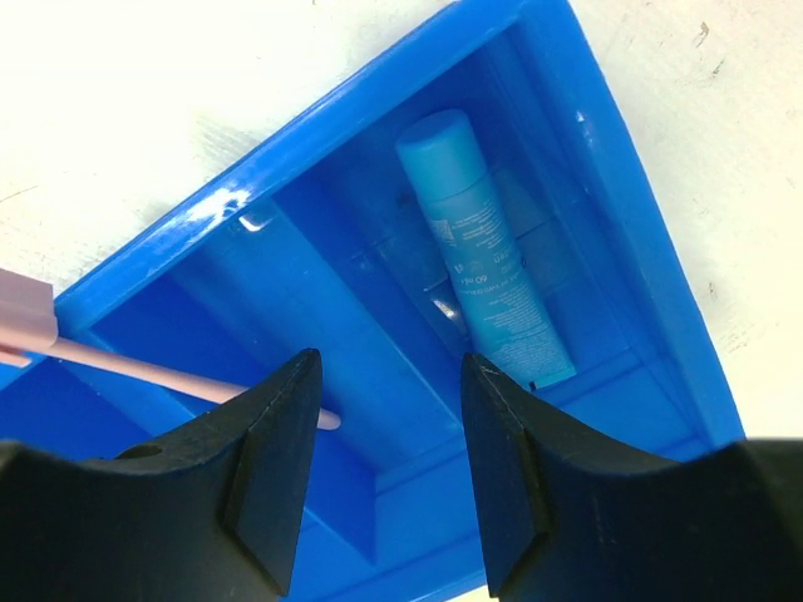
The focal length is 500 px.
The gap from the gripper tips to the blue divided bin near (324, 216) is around 77 mm.
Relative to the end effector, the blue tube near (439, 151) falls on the right.
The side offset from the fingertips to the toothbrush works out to 99 mm to the left.
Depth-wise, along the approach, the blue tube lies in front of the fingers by 76 mm.
